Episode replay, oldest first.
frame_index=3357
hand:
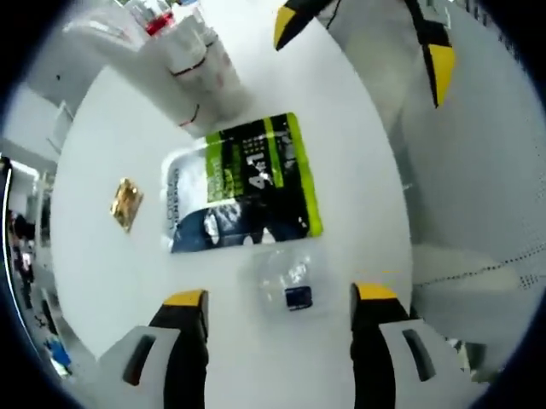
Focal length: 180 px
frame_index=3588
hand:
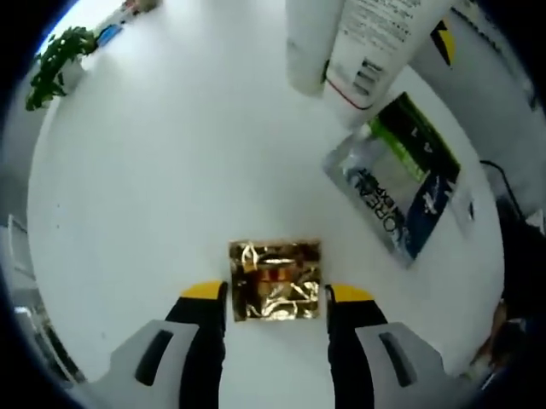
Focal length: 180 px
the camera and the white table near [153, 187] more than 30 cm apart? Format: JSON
{"estimate": false}
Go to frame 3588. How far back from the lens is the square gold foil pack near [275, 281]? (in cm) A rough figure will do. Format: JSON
{"estimate_cm": 12}
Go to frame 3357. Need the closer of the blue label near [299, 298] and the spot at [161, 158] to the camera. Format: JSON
{"estimate": "blue label near [299, 298]"}
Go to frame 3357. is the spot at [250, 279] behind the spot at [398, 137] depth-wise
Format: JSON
{"estimate": false}
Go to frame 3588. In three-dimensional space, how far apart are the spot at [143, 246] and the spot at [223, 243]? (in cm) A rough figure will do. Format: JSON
{"estimate_cm": 8}
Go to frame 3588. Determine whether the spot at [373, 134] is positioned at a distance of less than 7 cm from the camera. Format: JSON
{"estimate": false}
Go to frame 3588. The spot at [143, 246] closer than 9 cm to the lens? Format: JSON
{"estimate": false}
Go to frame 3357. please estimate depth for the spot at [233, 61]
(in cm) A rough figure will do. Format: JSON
{"estimate_cm": 20}
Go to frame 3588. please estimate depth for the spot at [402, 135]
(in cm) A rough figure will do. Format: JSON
{"estimate_cm": 14}
